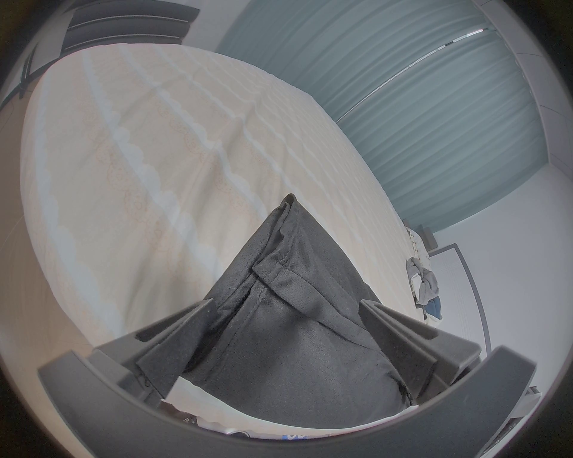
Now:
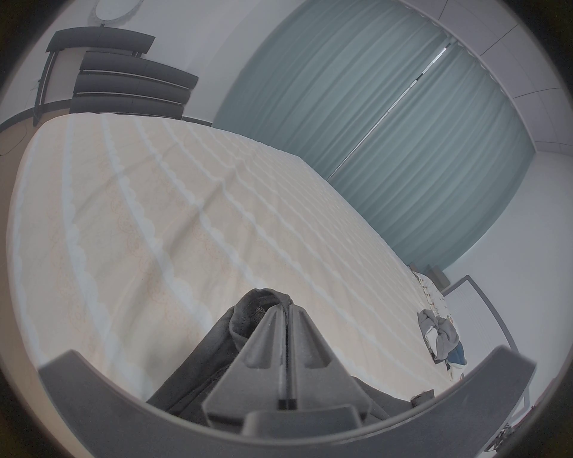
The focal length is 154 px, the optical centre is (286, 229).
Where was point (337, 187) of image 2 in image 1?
[345, 132]
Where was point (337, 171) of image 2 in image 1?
[347, 115]
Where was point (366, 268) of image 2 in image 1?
[370, 206]
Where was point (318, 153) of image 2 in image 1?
[329, 94]
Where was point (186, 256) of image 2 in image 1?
[239, 158]
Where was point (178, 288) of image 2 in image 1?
[238, 182]
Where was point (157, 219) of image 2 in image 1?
[207, 126]
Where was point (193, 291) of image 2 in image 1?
[250, 185]
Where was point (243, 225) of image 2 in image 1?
[277, 143]
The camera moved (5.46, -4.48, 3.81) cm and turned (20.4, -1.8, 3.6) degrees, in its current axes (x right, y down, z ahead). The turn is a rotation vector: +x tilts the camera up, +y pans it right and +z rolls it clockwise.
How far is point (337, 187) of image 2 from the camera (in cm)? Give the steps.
Match in image 1: (345, 132)
Lens distortion: too large to triangulate
Depth by eye ≈ 154.3 cm
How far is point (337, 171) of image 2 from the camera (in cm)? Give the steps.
Match in image 1: (347, 115)
Lens distortion: too large to triangulate
Depth by eye ≈ 149.9 cm
